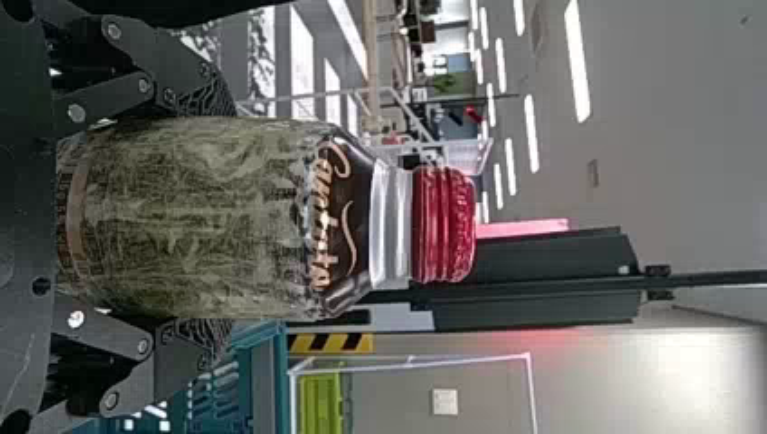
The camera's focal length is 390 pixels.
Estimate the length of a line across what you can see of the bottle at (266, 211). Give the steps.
True size ≈ 6.3 cm
Edges: (266, 120), (266, 317)
Size in pixels = 317 − 120 = 197 px
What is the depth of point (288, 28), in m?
3.418
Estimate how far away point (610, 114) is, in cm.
344.7
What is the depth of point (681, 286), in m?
1.231
